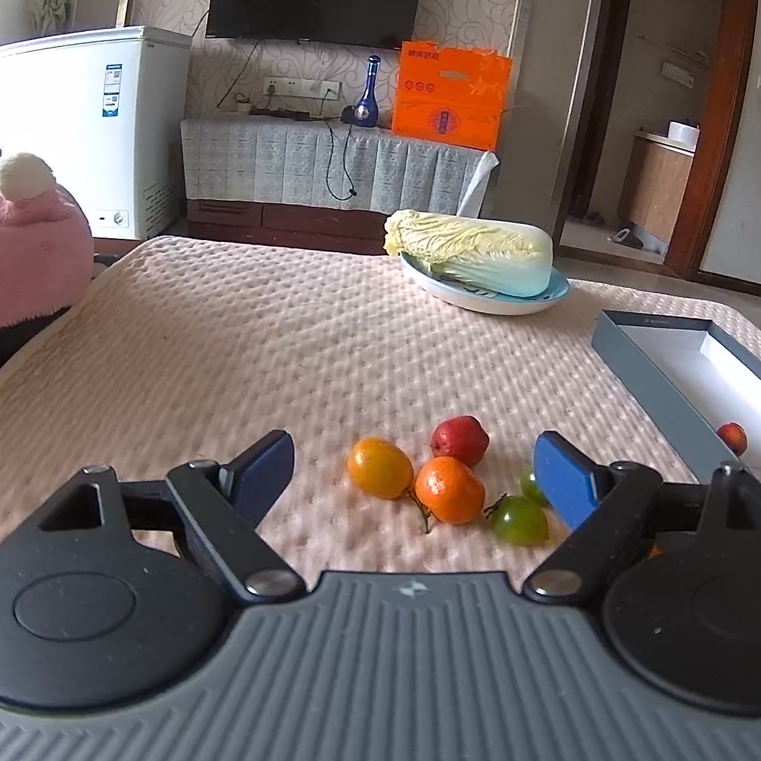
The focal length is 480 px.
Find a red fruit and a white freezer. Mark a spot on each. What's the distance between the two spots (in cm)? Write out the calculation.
Red fruit: pixel (461, 439), depth ≈ 28.8 cm
White freezer: pixel (95, 104), depth ≈ 128.8 cm
Difference in the image plane ≈ 143.5 cm
Depth difference = 128.8 - 28.8 = 100.0 cm
Total distance = √(difference in the image plane² + depth difference²) = √(143.5² + 100.0²) = 174.9 cm
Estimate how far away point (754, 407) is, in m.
0.415
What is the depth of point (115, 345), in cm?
34.6
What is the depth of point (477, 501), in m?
0.248
